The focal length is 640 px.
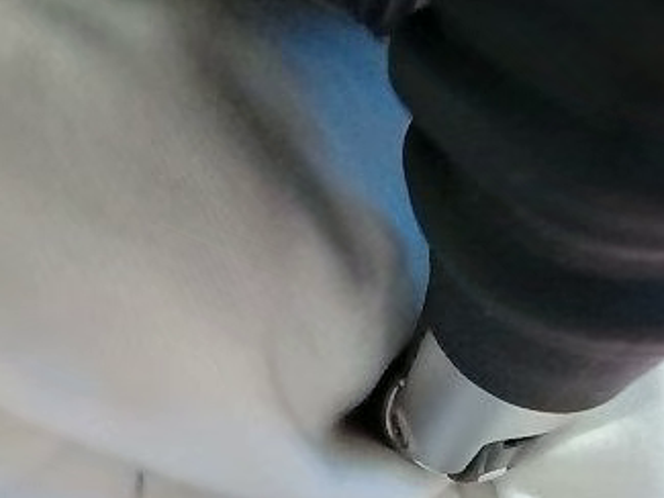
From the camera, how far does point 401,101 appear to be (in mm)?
81

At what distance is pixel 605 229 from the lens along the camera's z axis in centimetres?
7.2

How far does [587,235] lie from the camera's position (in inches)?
2.94

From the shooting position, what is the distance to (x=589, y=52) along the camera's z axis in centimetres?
6.2

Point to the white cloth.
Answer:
(35, 447)

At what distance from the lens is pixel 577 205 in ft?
0.23

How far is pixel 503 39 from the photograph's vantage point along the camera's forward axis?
6.6cm

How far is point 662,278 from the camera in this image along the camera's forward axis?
0.276 ft

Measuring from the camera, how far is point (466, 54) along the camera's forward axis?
7.3 centimetres
